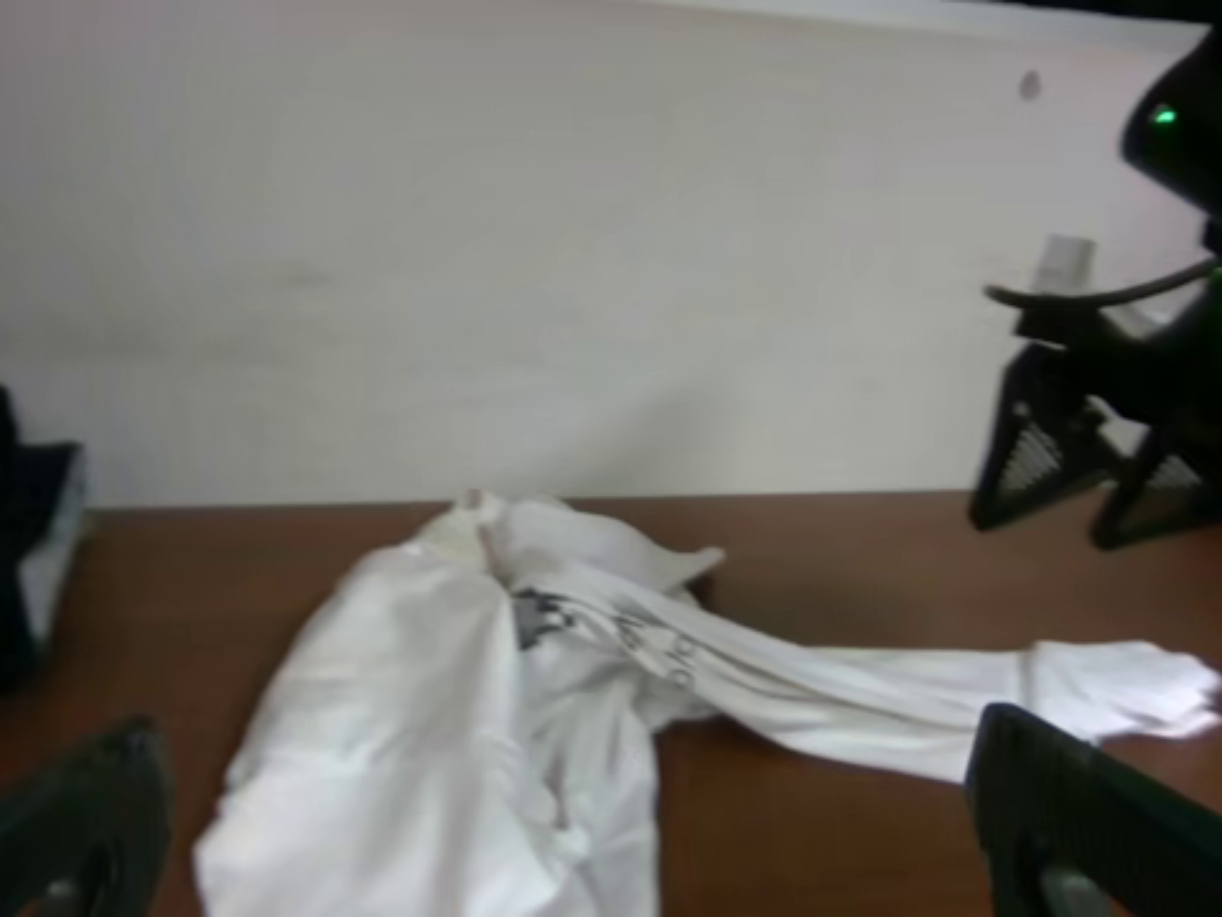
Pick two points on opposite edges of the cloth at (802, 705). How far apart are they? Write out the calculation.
Actual size: about 49.3 cm
Edges: (260, 705), (1210, 705)
Size in the image = 1210 - 260 = 950 px
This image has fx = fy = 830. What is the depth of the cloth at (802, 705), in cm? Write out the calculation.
Distance = focal length * actual size / size in the image = 830 * 49.3 / 950 = 43.1 cm
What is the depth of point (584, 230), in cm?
59.2
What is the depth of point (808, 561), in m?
0.593
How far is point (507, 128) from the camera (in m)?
0.556
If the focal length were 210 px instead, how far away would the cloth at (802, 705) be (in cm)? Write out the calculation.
Distance = focal length * actual size / size in the image = 210 * 49.3 / 950 = 10.9 cm
